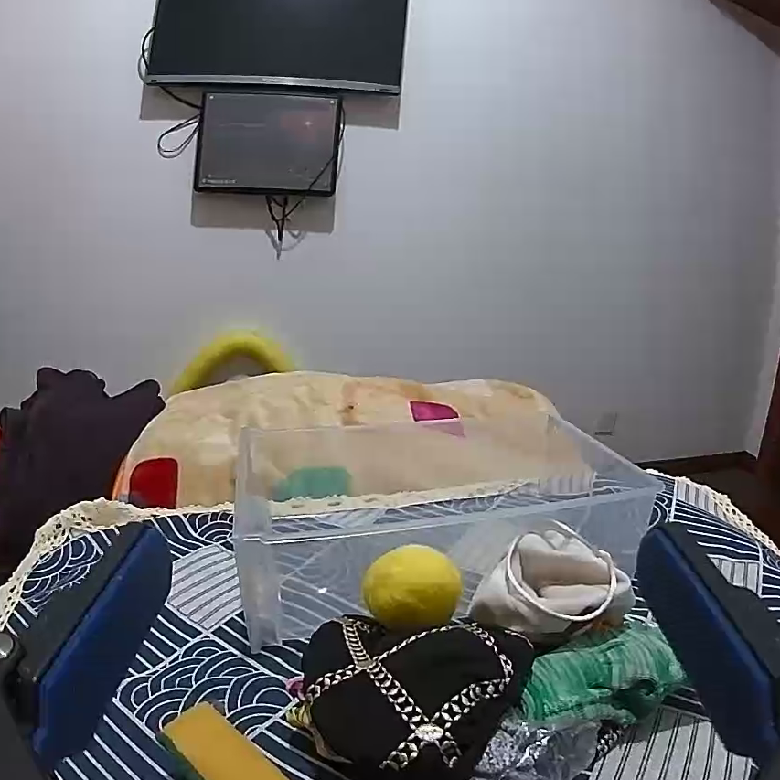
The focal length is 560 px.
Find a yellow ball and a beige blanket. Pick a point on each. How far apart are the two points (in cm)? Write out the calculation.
Yellow ball: pixel (412, 587), depth ~ 25.1 cm
Beige blanket: pixel (199, 426), depth ~ 77.3 cm
Gap in the image plane ~ 30.2 cm
Depth gap = 77.3 - 25.1 = 52.2 cm
Distance = sqrt(gap in the image plane**2 + depth gap**2) = sqrt(30.2**2 + 52.2**2) = 60.3 cm
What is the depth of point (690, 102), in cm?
175.7
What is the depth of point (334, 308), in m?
1.648
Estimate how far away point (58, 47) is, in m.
1.233
